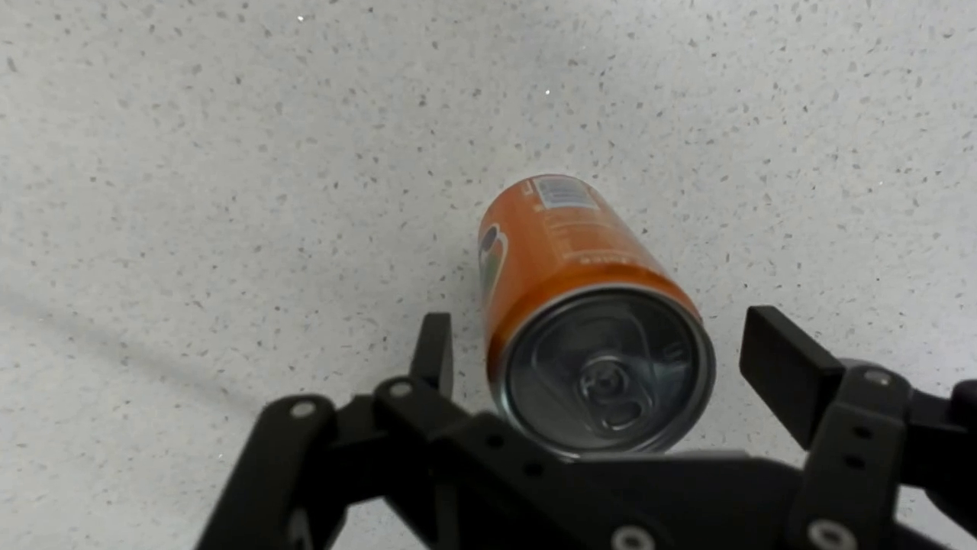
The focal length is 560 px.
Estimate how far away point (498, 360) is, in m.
0.134
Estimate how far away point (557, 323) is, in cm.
13.1
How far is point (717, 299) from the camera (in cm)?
24.6
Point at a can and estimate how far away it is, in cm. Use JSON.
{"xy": [598, 346], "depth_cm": 13.4}
